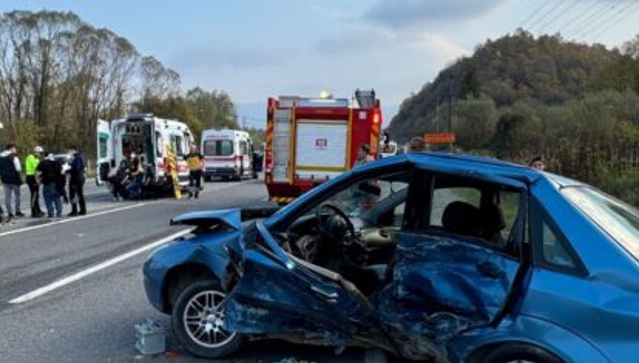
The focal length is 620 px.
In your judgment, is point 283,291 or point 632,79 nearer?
point 283,291

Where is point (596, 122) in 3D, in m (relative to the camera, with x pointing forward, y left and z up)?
(42.88, -18.07, 3.75)

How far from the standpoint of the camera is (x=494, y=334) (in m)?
3.46

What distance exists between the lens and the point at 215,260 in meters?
4.65

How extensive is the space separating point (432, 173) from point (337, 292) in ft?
3.23

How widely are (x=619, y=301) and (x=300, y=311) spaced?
192cm

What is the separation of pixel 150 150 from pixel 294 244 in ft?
57.3

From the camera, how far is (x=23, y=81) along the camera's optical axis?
61.0 meters

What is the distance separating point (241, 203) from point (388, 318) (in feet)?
48.4

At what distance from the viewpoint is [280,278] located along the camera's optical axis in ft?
13.7

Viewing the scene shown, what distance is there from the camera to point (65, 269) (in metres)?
8.16

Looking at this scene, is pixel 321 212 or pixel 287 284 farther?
pixel 321 212

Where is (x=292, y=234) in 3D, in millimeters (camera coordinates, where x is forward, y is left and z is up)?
(4821, 215, -411)

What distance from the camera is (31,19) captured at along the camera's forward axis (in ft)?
197

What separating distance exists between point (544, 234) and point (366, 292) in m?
1.40

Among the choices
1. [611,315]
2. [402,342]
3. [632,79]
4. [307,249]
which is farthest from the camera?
[632,79]

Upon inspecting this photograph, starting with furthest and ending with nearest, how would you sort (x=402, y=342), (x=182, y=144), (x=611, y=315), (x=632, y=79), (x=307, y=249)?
(x=632, y=79) > (x=182, y=144) > (x=307, y=249) > (x=402, y=342) > (x=611, y=315)

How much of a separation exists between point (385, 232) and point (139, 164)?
53.7 ft

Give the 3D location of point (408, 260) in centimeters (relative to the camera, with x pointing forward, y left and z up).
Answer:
(394, -55, -50)

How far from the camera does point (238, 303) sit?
4290 mm

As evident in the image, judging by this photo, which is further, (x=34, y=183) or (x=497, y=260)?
(x=34, y=183)

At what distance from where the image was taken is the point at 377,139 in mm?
14490

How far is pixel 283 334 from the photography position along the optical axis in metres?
4.25
